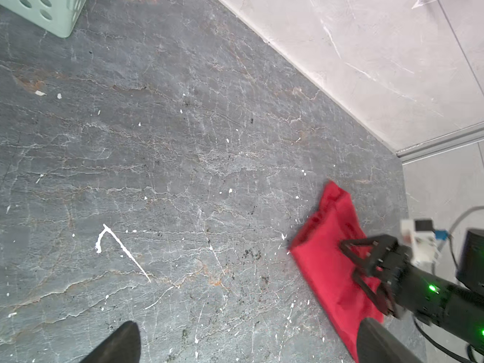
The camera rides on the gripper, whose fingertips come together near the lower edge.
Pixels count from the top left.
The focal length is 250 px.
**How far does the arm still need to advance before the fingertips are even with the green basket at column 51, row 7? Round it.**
It's 20 cm.

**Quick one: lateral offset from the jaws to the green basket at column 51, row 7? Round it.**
That's 17 cm left.

